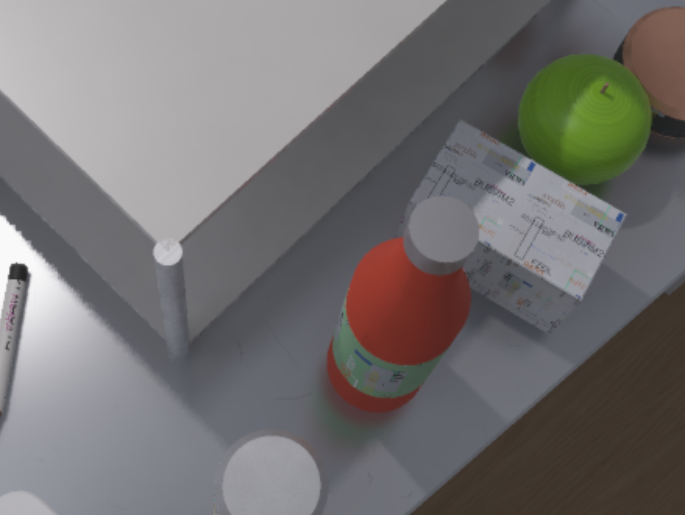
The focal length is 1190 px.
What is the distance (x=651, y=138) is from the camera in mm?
786

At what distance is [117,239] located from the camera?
2.364 feet

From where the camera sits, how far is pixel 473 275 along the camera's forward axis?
0.719m

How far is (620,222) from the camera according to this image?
684 millimetres

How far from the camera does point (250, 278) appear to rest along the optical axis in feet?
2.364

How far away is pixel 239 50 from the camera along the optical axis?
0.571 meters

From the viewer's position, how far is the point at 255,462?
0.558 metres

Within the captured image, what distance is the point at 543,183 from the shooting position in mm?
688
